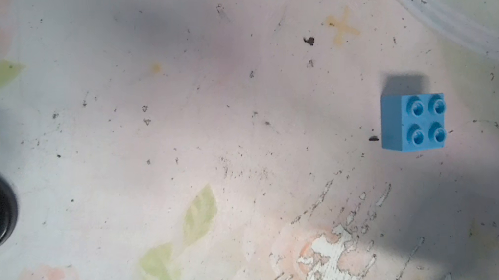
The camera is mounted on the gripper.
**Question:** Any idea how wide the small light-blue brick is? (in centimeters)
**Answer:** About 3.7 cm across.

